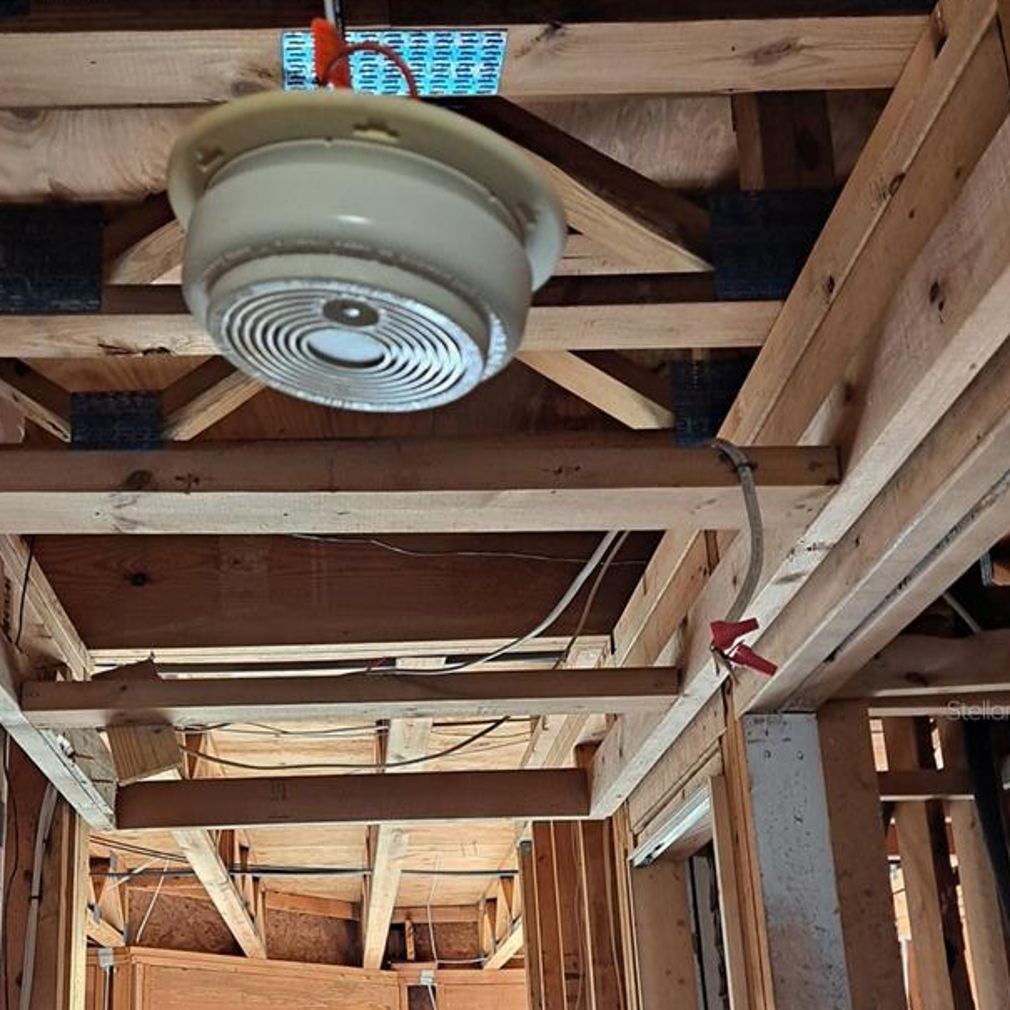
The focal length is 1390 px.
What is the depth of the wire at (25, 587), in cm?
195.1
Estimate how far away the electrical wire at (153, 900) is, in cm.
644.0
